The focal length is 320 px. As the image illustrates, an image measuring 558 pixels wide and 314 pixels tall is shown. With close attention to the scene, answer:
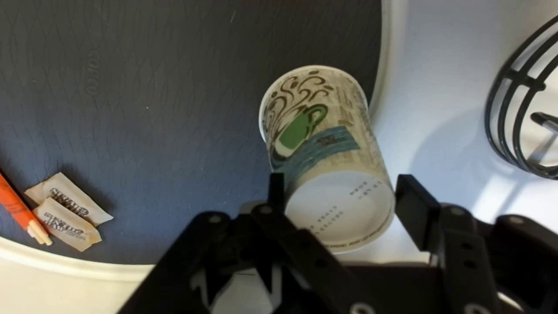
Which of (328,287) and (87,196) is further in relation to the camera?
(87,196)

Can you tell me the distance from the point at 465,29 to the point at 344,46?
98 mm

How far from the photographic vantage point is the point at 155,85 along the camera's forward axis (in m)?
0.242

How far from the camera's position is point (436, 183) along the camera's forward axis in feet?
1.078

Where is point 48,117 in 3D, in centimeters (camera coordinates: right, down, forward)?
(-18.2, -3.2, 25.0)

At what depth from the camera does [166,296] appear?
0.081 metres

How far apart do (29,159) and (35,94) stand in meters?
0.063

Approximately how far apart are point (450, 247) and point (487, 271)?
11mm

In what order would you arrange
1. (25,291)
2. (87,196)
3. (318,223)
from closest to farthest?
(318,223) → (87,196) → (25,291)

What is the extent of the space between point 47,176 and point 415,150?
332mm

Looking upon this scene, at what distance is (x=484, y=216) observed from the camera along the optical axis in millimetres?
358

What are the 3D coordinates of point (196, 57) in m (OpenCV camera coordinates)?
(-0.062, -0.073, 0.232)

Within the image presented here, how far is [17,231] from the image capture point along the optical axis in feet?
0.984

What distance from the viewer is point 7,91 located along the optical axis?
23.8cm

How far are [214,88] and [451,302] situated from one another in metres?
0.213

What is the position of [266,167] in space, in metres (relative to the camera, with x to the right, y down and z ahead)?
(-0.014, 0.008, 0.287)

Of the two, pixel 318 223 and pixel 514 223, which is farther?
pixel 318 223

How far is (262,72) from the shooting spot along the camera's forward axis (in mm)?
240

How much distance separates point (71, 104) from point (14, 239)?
16.1 centimetres

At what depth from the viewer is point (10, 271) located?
0.335 metres

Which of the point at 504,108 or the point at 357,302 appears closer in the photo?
the point at 357,302

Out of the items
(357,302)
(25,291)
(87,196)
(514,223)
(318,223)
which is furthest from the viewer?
(25,291)

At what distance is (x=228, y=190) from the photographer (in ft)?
0.979
